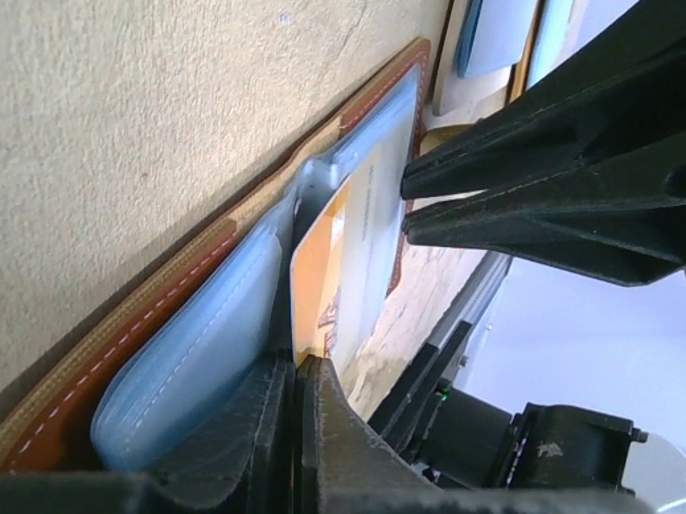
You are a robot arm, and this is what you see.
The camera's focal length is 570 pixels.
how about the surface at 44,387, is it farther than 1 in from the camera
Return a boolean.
true
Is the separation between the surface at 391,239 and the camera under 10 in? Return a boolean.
true
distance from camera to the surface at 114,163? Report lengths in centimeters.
8.3 cm
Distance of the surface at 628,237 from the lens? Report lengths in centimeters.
16.5 cm
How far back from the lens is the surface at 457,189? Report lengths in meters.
0.189 m
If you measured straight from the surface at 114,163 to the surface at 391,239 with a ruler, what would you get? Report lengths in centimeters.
12.8 cm
